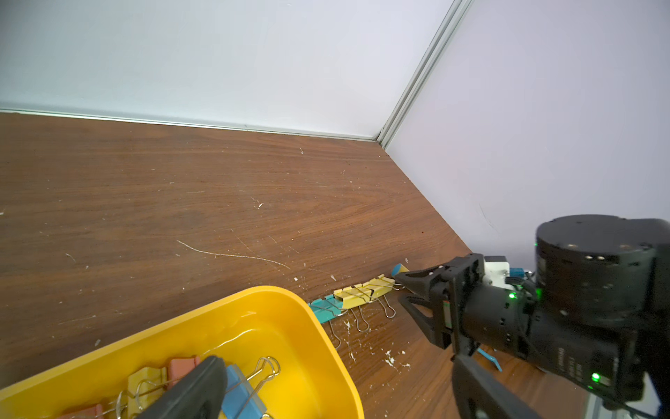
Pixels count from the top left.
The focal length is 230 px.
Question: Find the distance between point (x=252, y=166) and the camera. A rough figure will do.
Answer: 17 in

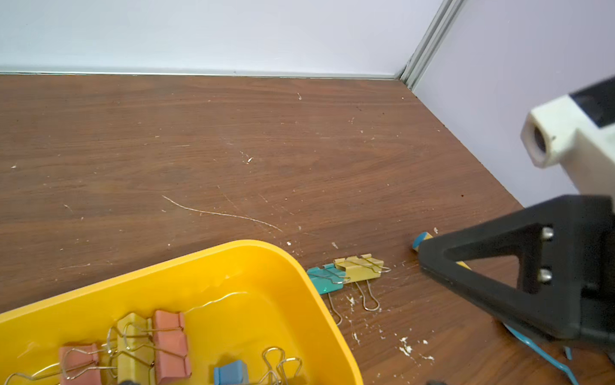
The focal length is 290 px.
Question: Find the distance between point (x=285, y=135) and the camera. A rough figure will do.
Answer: 18 in

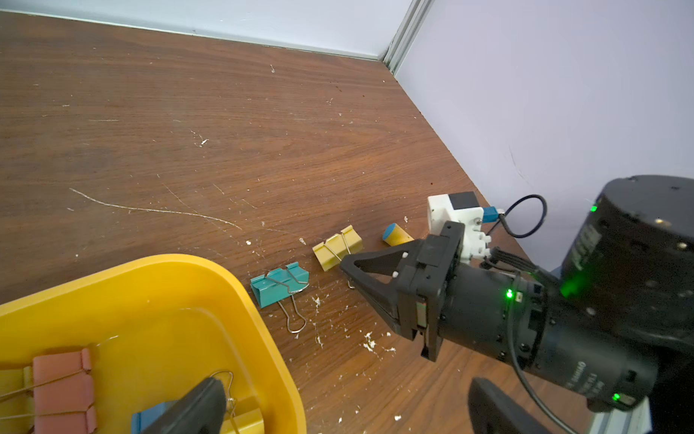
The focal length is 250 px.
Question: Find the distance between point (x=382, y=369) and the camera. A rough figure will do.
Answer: 10 in

